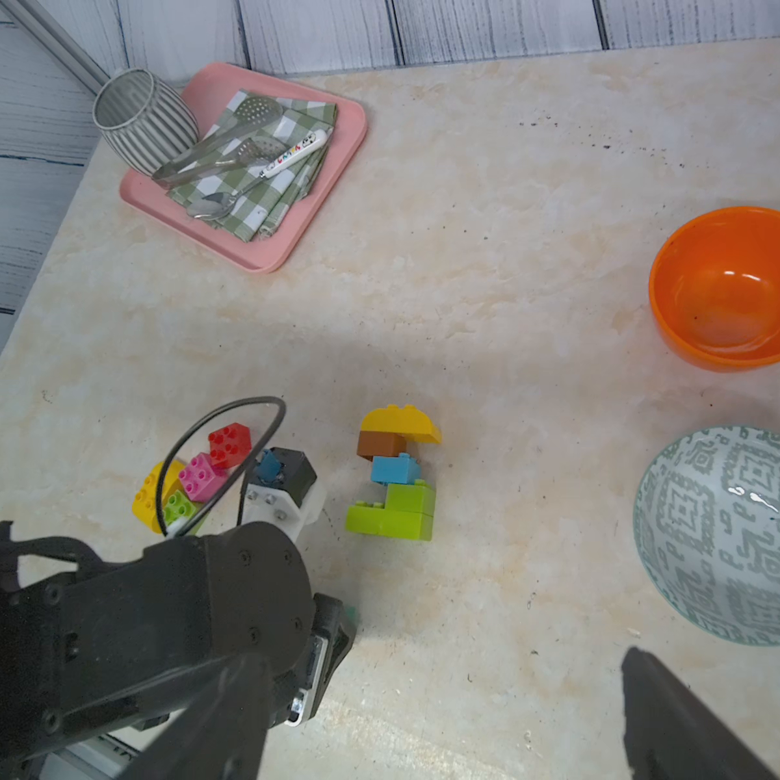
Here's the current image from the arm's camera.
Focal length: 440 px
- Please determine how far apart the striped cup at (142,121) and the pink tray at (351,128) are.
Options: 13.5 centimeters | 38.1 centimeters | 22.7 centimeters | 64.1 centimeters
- 22.7 centimeters
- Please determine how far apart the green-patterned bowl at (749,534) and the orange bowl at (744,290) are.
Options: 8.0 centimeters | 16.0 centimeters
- 16.0 centimeters
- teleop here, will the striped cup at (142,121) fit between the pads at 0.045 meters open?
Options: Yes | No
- No
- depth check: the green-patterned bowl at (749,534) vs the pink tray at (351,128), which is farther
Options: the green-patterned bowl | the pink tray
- the pink tray
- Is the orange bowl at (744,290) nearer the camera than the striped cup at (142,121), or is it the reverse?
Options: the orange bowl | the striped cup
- the orange bowl
